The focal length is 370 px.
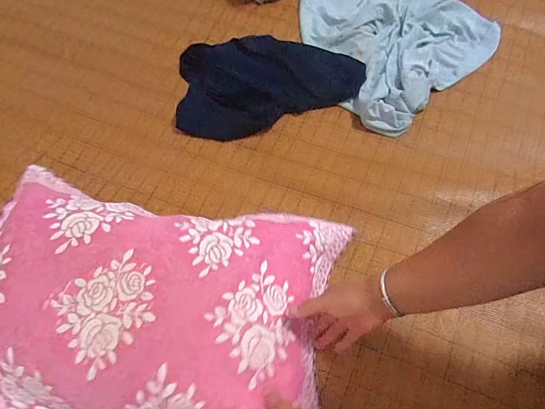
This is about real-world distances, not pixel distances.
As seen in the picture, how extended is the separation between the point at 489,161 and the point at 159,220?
0.59 metres

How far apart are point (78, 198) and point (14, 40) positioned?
1.800 feet

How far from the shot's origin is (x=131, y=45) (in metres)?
0.89

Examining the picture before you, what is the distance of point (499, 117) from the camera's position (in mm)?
707

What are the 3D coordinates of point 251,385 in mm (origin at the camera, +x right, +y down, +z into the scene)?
(-25, 228, 460)

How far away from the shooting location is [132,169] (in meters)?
0.74

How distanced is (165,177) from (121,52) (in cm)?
36.2

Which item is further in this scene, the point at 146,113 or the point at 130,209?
the point at 146,113

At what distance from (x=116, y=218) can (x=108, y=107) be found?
336 millimetres

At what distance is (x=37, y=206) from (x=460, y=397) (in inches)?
26.97

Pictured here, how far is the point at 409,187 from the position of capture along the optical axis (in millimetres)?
651

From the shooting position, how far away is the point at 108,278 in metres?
0.53

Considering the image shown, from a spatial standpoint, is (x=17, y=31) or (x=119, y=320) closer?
(x=119, y=320)

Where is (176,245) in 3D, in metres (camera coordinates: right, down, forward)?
(-0.141, 0.063, 0.565)

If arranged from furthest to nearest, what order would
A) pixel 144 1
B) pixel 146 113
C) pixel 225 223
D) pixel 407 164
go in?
pixel 144 1 → pixel 146 113 → pixel 407 164 → pixel 225 223

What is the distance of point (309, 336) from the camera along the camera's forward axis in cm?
54.3

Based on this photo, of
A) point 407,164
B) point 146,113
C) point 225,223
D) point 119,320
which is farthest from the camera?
point 146,113

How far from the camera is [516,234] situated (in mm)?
308

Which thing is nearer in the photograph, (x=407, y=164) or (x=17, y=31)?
(x=407, y=164)

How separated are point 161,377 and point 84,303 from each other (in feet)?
0.48

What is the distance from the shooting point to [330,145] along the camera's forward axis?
724 mm

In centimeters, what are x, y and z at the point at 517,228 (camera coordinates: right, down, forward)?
(21.4, 2.1, 30.6)

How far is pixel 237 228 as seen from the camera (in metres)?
0.61
